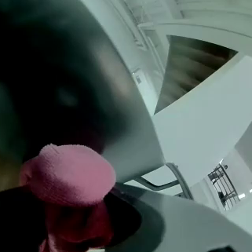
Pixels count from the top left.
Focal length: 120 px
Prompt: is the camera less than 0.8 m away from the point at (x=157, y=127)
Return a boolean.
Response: False

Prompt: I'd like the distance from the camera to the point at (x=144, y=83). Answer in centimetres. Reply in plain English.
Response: The distance from the camera to the point at (x=144, y=83) is 399.0 cm.

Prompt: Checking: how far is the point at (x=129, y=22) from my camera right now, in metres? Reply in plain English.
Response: The point at (x=129, y=22) has a depth from the camera of 2.382 m.

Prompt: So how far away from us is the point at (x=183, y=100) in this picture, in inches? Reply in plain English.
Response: The point at (x=183, y=100) appears at a camera distance of 43.9 in.

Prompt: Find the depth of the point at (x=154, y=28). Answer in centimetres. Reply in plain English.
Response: The camera is separated from the point at (x=154, y=28) by 208.0 cm.

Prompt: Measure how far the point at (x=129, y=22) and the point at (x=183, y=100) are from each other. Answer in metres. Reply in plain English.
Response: The distance of the point at (x=129, y=22) from the point at (x=183, y=100) is about 2.508 m.

